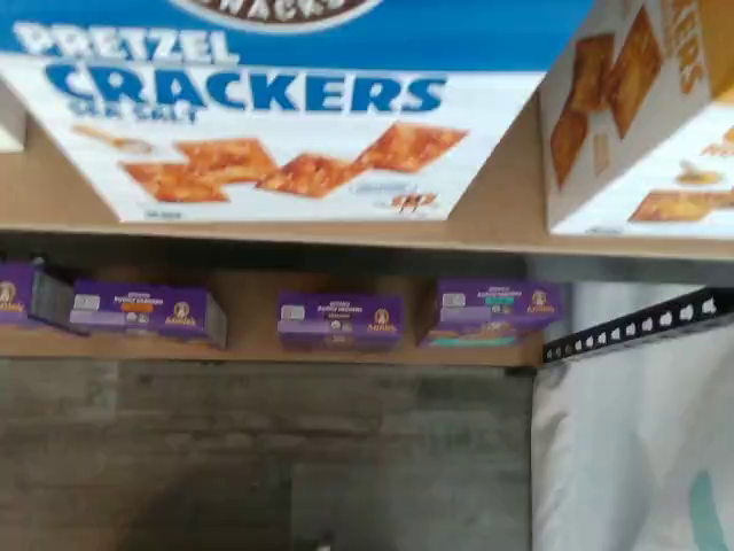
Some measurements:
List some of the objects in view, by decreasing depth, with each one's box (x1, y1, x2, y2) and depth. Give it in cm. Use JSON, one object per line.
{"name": "purple snack box", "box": [421, 280, 562, 348], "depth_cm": 75.9}
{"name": "purple snack box", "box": [278, 293, 403, 350], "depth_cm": 74.3}
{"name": "purple snack box", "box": [70, 280, 227, 348], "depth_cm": 73.5}
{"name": "purple snack box", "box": [0, 263, 79, 333], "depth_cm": 73.0}
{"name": "black perforated metal strip", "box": [544, 288, 734, 365], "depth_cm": 54.8}
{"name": "white cracker box", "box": [540, 0, 734, 238], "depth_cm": 22.2}
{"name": "blue pretzel cracker box", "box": [0, 0, 592, 222], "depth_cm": 19.4}

